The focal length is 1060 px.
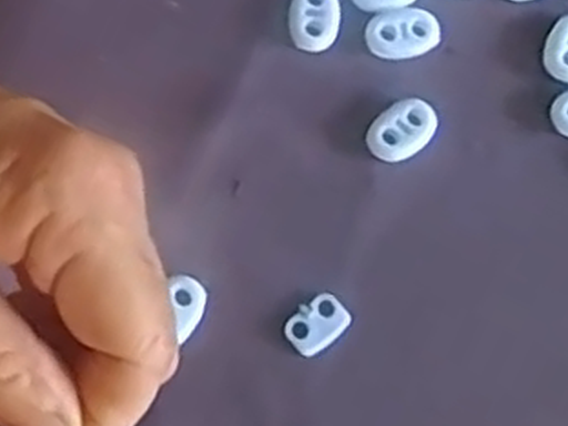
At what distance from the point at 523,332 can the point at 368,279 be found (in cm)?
4.8

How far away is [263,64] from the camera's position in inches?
12.99

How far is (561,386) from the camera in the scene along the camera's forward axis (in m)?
0.323

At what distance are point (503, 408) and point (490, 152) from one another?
0.077 metres

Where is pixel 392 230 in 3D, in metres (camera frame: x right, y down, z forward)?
(0.032, 0.005, 0.326)

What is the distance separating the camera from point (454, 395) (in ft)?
1.041

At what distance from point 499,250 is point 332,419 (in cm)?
7.4

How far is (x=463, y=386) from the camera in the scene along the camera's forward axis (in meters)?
0.319

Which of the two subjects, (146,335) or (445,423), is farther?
(445,423)

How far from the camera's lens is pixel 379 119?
32.5 centimetres

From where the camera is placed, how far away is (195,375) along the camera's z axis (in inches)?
12.02

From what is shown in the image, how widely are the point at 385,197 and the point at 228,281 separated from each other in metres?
0.055

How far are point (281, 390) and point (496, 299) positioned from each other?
7.1 centimetres

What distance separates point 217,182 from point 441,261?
71 millimetres

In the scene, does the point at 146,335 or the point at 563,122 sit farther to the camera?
the point at 563,122

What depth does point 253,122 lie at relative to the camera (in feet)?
1.067

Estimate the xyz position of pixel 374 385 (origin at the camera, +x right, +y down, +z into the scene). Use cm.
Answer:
(2.6, 5.0, 31.3)

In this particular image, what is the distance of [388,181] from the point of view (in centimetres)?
32.8

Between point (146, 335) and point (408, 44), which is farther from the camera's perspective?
point (408, 44)

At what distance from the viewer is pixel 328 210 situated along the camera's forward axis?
1.061 feet

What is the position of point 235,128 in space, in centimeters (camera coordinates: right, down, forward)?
(-1.5, -2.6, 32.4)
